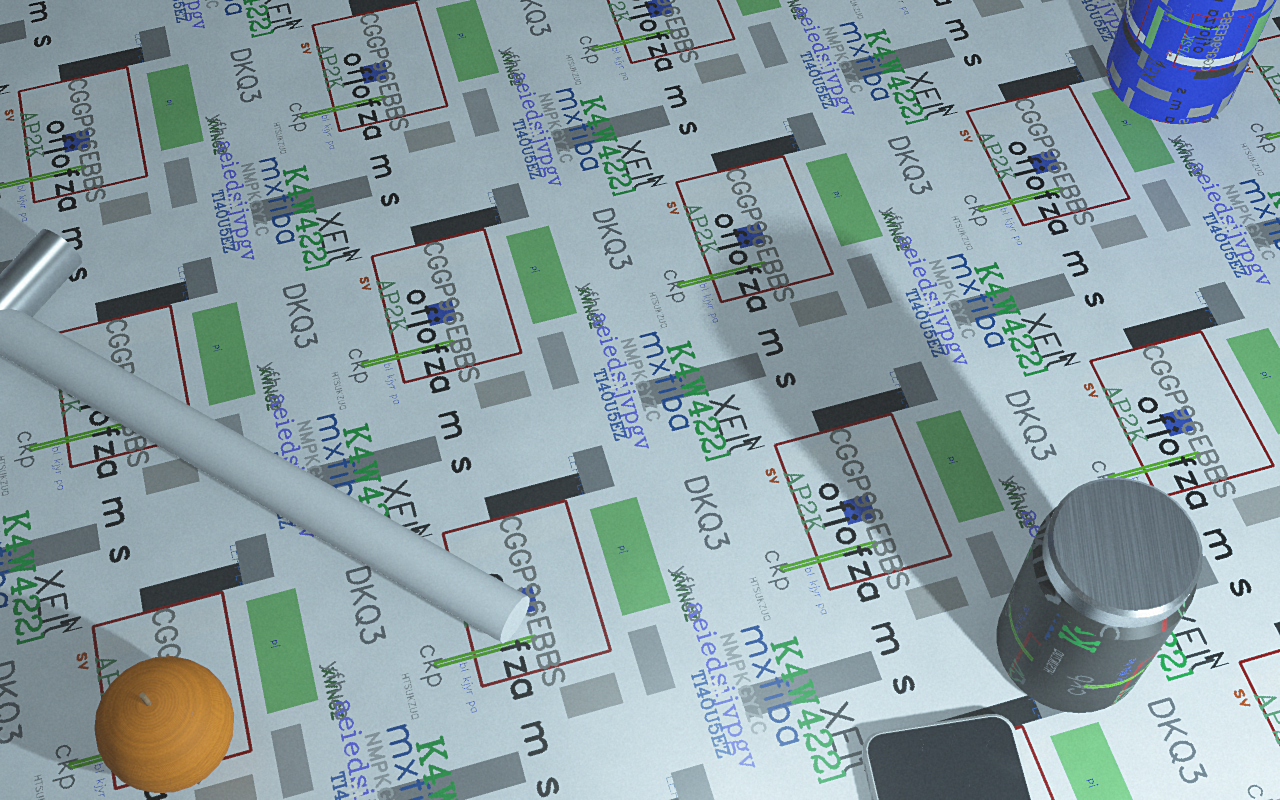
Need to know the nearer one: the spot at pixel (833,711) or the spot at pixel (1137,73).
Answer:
The spot at pixel (833,711).
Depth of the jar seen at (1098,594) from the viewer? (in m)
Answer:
Approximately 0.678 metres.
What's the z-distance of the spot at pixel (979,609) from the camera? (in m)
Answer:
Approximately 0.800 metres.
